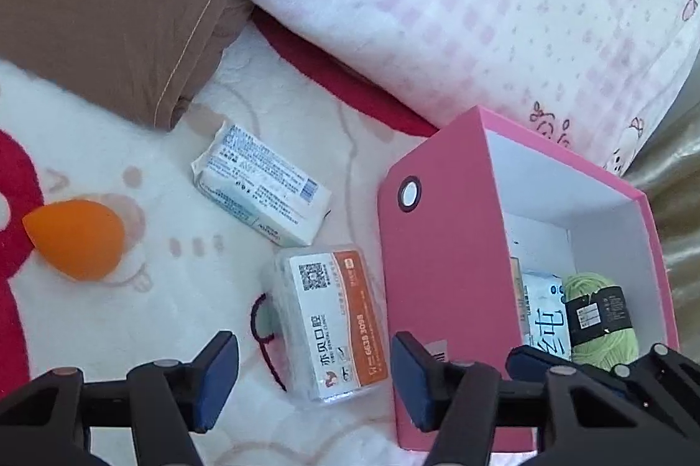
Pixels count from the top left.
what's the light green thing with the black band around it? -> it's a ball of yarn with a black paper label wrapped around it.
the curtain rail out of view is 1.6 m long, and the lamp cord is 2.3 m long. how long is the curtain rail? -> the curtain rail is 1.6 m long.
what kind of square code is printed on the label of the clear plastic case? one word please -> qr
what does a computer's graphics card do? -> it works out the images and video that get shown on the screen.
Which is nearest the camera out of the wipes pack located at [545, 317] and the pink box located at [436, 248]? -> pink box
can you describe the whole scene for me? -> a pink box lies open on a pale, patterned blanket, with some green yarn and a white and blue pack inside it. next to it are a clear case with a white and orange label, a white and blue pack and an orange teardrop-shaped sponge. there's brown fabric and a pale printed cushion or bedding at the top, and black gripper fingers at the bottom.
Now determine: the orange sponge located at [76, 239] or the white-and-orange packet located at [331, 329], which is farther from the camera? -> white-and-orange packet
